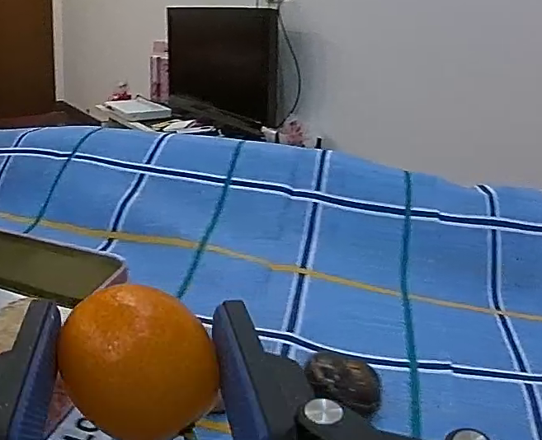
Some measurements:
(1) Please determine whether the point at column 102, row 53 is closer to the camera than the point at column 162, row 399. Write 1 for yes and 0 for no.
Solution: 0
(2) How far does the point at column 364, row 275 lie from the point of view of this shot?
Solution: ~36.9 centimeters
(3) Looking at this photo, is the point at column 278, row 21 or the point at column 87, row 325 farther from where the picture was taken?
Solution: the point at column 278, row 21
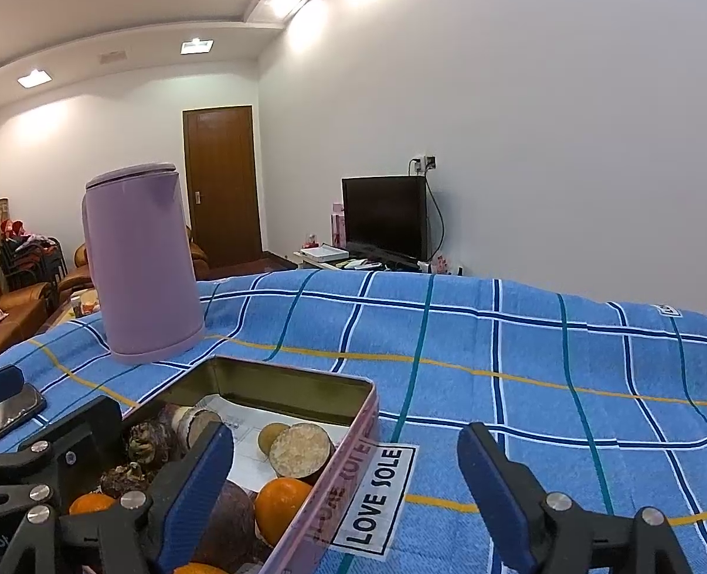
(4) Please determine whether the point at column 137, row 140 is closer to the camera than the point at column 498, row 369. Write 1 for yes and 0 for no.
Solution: 0
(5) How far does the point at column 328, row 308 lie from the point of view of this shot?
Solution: ~41.1 centimeters
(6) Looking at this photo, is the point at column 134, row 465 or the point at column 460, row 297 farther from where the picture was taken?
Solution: the point at column 460, row 297
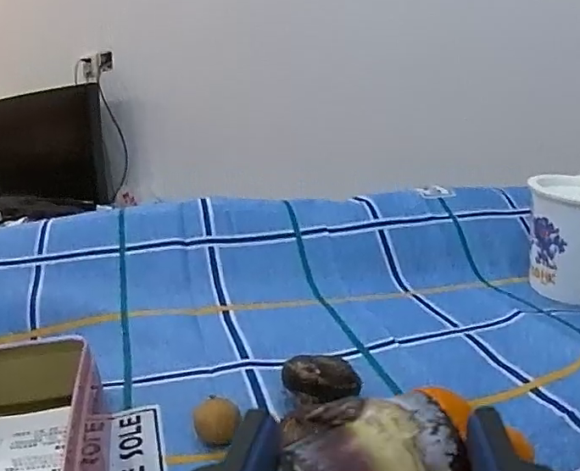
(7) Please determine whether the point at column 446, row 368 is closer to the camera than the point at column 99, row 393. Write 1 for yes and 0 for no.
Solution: 0
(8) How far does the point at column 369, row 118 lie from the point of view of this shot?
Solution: ~139.5 centimeters
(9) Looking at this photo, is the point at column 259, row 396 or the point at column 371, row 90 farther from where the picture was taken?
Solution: the point at column 371, row 90
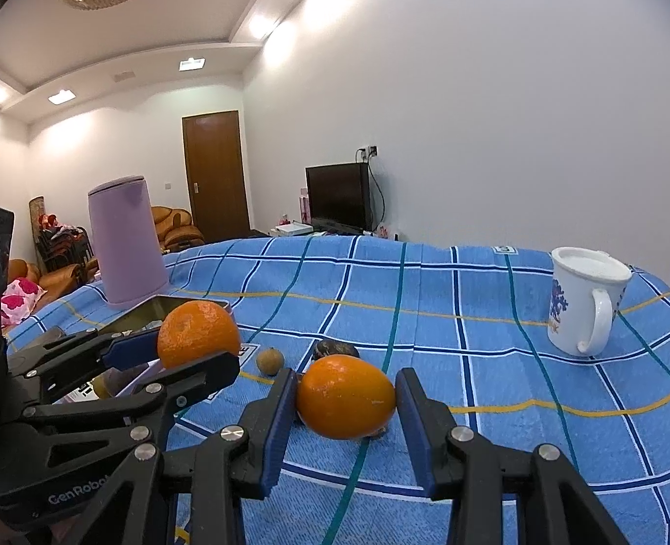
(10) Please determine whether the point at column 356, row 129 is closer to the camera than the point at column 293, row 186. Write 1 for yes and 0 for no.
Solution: 1
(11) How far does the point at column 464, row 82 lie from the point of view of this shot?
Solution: ~113.4 centimeters
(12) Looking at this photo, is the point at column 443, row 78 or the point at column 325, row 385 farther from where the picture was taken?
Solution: the point at column 443, row 78
